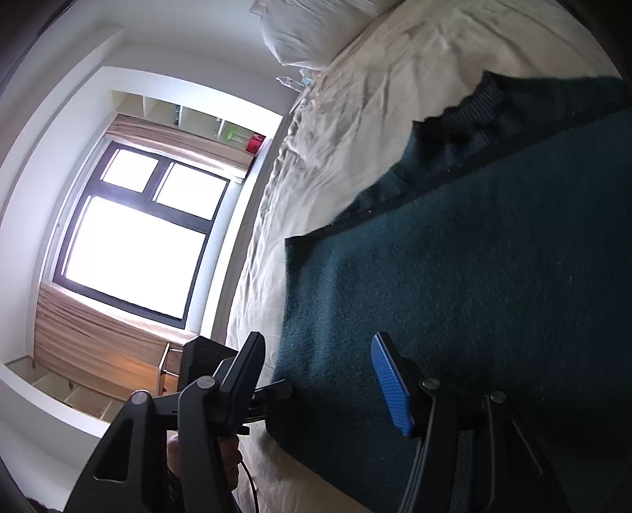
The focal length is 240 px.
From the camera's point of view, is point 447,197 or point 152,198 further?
point 152,198

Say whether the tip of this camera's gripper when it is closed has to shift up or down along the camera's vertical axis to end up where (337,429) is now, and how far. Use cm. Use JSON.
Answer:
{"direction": "down", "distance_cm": 8.5}

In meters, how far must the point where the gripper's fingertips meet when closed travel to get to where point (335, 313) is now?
0.08

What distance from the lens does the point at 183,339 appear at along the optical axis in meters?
1.73

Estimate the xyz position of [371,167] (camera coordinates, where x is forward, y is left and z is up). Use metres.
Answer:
(0.253, -0.062, 0.120)

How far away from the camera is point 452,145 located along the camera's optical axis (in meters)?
0.14

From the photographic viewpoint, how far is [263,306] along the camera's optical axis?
41.5cm

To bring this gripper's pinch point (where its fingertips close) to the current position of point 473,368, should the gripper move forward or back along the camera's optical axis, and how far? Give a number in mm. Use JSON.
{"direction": "back", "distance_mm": 35}

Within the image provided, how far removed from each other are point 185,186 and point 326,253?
241.1 centimetres

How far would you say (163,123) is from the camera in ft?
5.56

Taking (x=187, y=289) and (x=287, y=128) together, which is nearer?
(x=287, y=128)

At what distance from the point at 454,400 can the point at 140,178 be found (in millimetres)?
2722

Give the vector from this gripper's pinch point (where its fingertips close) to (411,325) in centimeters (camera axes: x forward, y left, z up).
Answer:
(1.0, -5.7, 0.4)

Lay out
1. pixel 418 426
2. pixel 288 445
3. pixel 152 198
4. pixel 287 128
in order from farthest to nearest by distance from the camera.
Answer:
pixel 152 198 > pixel 287 128 > pixel 288 445 > pixel 418 426

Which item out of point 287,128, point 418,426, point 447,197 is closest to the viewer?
point 418,426

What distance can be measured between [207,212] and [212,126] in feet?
2.88

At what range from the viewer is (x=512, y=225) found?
0.09 m

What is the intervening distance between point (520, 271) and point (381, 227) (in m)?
0.12

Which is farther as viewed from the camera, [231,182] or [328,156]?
[231,182]

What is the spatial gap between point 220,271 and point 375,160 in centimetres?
154.4

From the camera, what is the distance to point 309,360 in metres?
0.22

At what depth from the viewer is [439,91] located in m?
0.17

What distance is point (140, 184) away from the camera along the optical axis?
183.0 cm

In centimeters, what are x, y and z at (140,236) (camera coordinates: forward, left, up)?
(183.7, 165.9, 34.8)

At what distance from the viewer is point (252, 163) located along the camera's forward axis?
2159 millimetres

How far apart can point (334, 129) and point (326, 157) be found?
7.4 cm

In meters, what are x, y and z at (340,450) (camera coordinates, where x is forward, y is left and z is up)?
(0.147, -0.018, -0.135)
